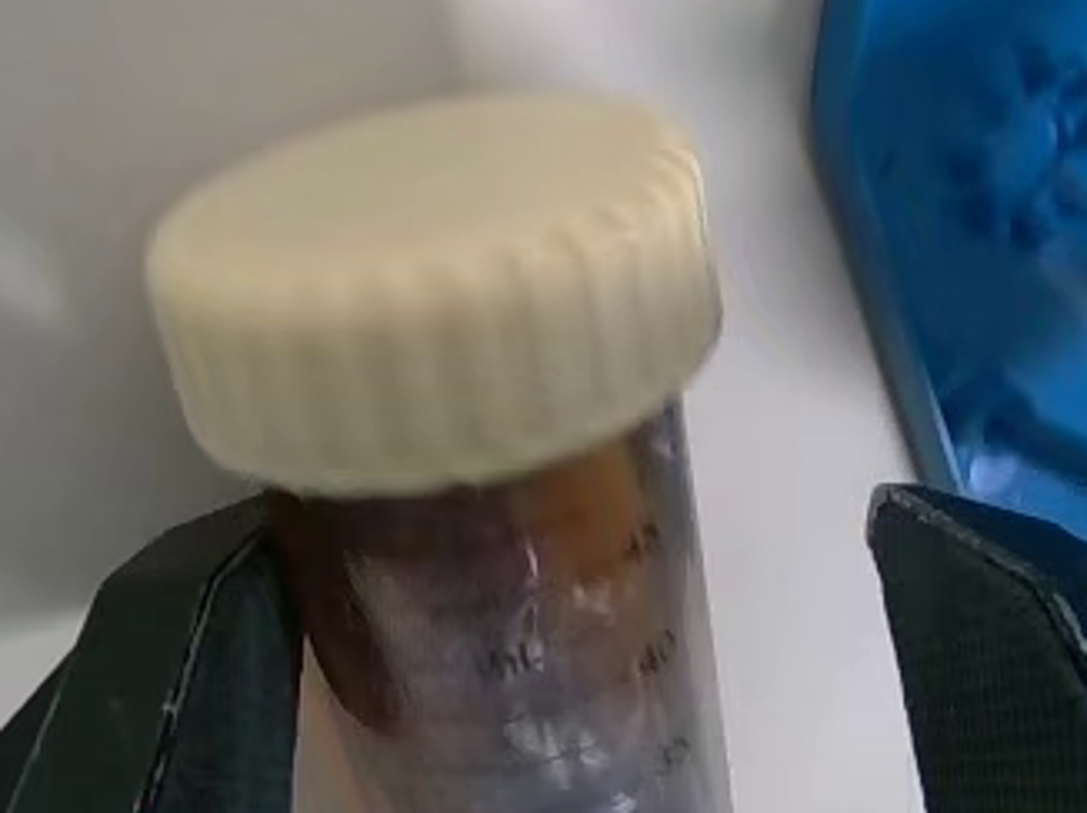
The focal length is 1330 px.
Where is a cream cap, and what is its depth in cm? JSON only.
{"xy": [435, 291], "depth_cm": 7.6}
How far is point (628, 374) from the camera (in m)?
0.08
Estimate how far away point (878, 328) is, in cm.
12.2
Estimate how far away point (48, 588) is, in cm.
9.9
